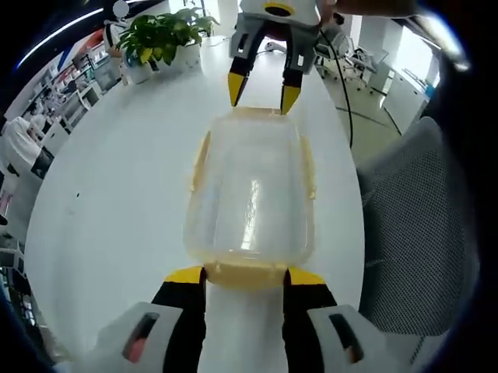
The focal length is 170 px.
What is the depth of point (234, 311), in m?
0.16
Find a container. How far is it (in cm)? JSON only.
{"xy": [250, 213], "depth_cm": 19.1}
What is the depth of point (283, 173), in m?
0.21
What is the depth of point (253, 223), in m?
0.18
